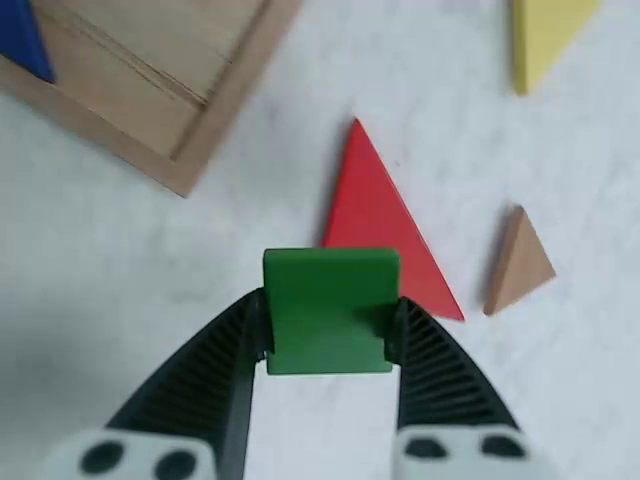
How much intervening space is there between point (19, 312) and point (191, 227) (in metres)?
0.078

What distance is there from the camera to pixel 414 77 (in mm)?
181

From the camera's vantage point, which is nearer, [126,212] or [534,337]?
[126,212]

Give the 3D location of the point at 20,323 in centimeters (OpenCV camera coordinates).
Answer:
(-12.6, 3.4, 18.4)

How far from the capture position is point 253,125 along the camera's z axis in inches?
7.05

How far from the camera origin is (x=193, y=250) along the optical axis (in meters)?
0.185

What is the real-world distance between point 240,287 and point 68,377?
8.1cm

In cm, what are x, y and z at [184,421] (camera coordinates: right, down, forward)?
(-2.6, 3.2, 8.1)

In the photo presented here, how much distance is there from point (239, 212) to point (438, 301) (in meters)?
0.090

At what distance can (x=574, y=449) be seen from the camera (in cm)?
21.3

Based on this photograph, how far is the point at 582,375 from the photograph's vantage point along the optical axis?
20.8cm

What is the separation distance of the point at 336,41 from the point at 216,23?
0.150 ft

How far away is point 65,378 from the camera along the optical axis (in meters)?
0.189

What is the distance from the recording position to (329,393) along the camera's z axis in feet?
0.654

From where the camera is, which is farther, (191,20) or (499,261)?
(499,261)

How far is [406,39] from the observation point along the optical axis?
17.8 cm

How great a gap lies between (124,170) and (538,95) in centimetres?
16.9

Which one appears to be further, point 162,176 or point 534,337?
point 534,337

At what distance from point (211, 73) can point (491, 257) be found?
0.450ft

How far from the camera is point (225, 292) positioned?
0.189 meters

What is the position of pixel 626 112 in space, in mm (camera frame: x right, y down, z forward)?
(125, -54, 191)
